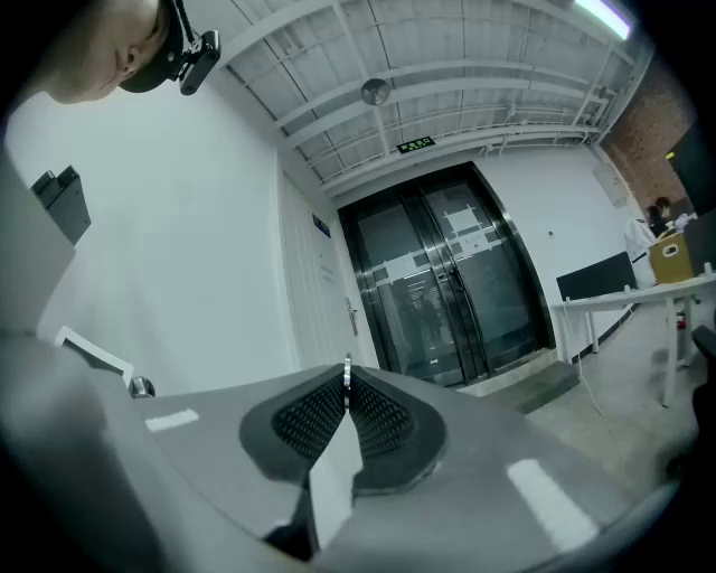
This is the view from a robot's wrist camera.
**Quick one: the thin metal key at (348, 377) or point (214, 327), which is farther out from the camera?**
point (214, 327)

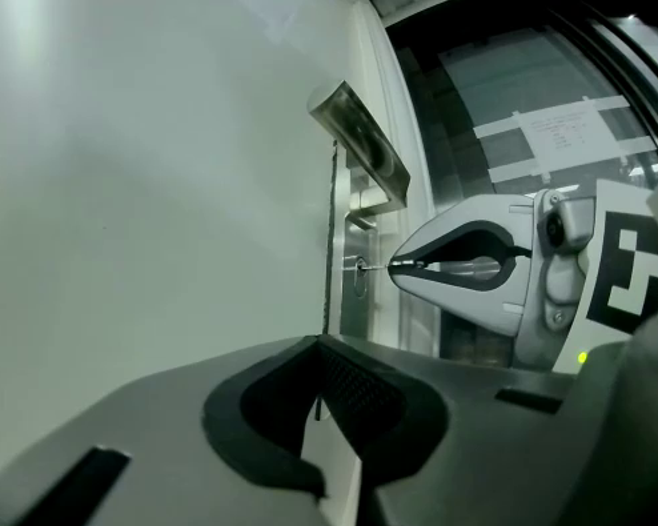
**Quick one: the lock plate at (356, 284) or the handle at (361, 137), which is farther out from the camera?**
the lock plate

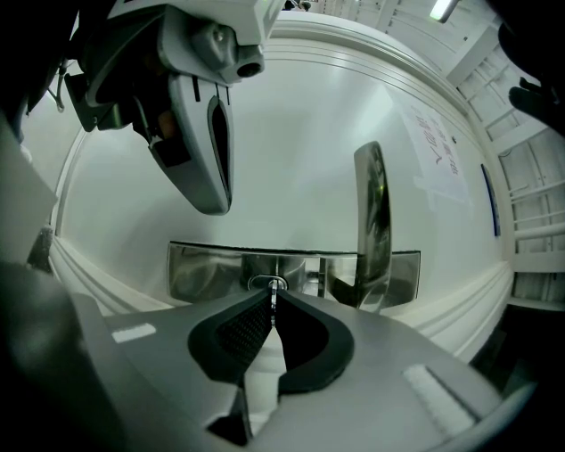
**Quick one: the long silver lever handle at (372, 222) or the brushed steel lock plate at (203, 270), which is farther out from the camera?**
the brushed steel lock plate

